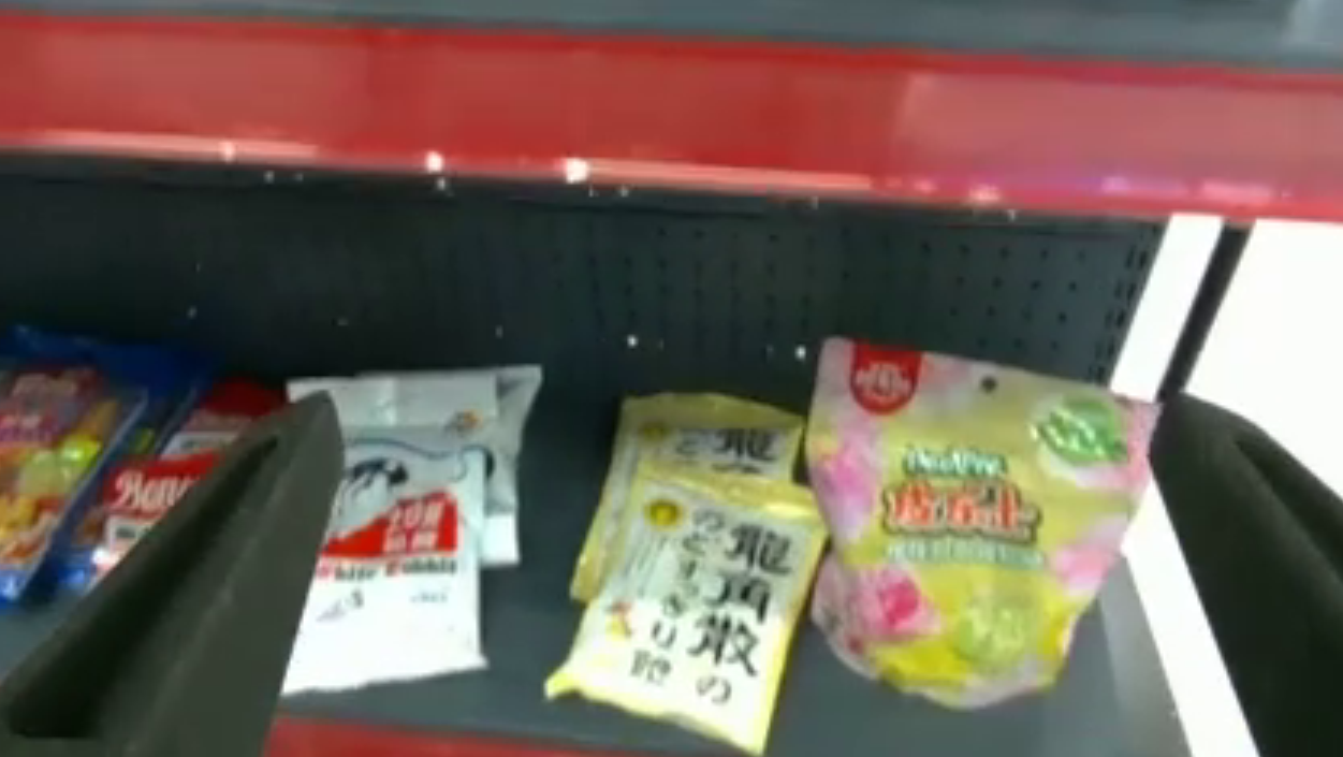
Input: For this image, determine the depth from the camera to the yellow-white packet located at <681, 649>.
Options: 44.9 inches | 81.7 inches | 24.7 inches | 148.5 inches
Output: 24.7 inches
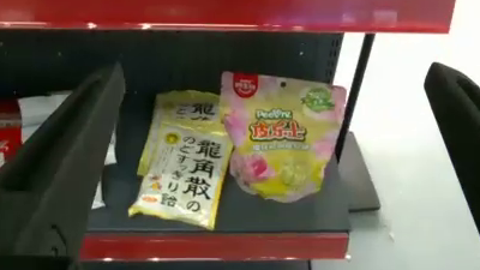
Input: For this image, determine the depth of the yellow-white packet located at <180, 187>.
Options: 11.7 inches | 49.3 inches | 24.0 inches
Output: 24.0 inches
